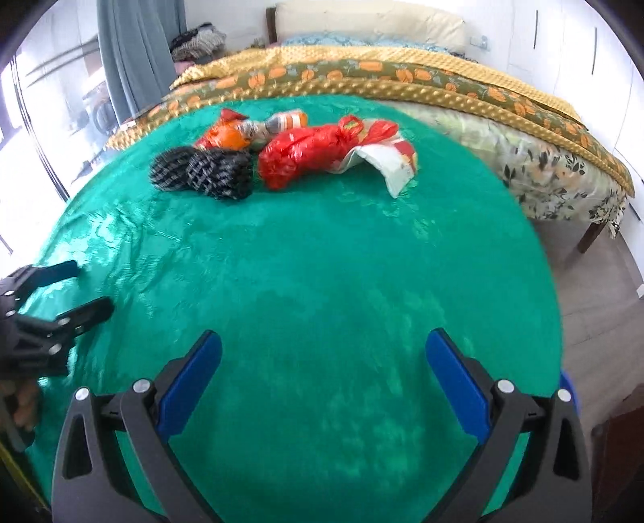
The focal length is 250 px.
How far away from the viewer does the surface at (517, 298) sit? Answer in a sentence.
The surface at (517, 298) sits about 127 mm away.

distance camera the surface at (492, 349)
Answer in a sentence.
I'd estimate 111 mm.

Estimate the distance between the camera and the surface at (365, 164). Tell me briefly.
Approximately 216 mm.

camera to the surface at (232, 118) distance pls
Tell me briefly.
Looks like 258 mm.

Compute the depth of the surface at (166, 85) in camera coordinates. Tell me briefly.
Looks like 1102 mm.

Verify: the surface at (401, 116) has smaller depth from the camera than the surface at (319, 258). (Y/N)
N.

